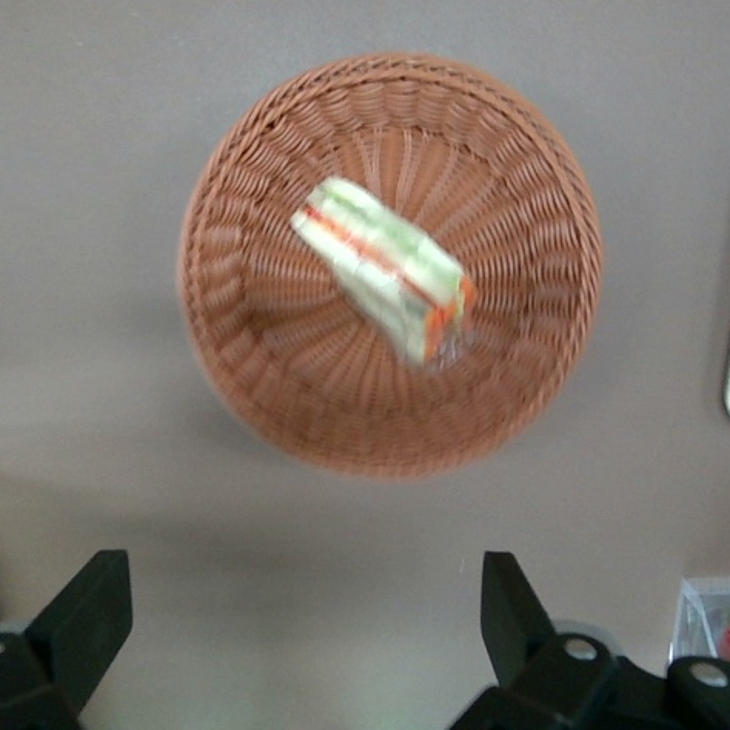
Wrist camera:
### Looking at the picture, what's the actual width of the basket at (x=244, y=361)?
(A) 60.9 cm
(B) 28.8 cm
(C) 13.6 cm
B

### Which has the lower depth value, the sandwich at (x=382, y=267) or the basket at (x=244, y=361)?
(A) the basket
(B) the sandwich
B

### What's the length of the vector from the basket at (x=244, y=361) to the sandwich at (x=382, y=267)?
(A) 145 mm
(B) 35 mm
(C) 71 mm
A

